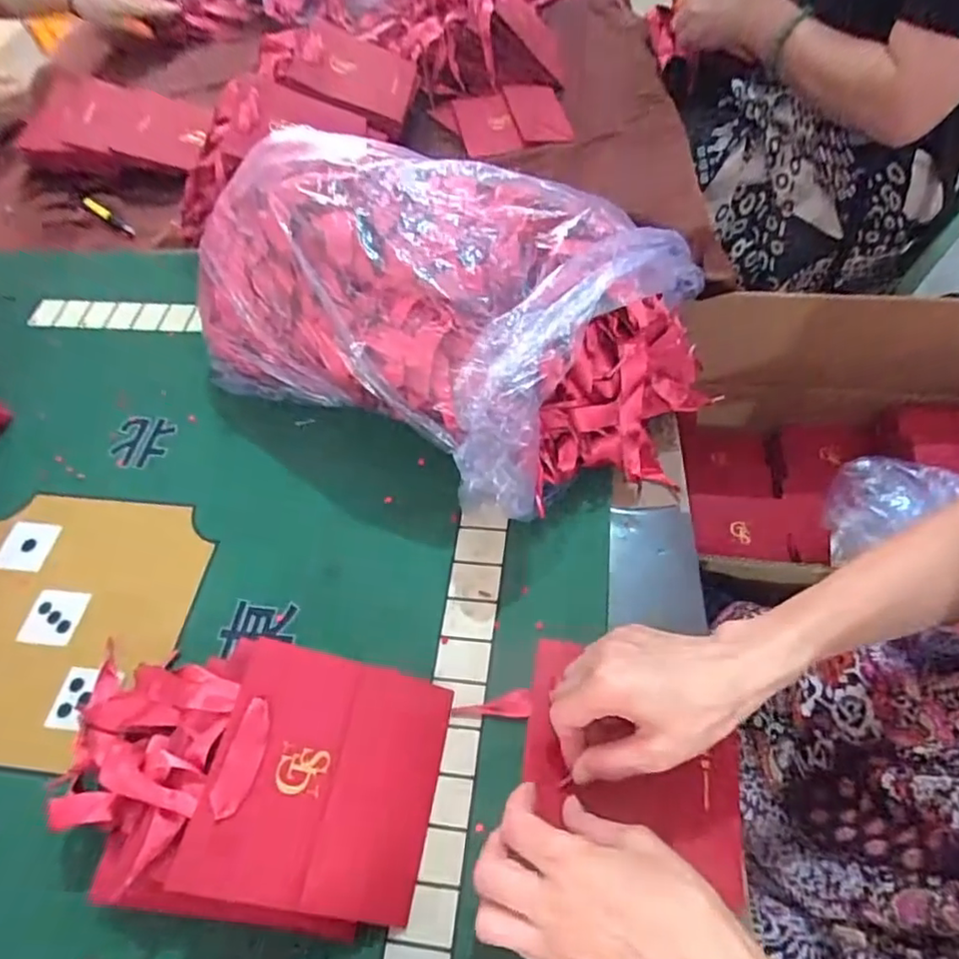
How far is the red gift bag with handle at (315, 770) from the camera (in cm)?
38.2
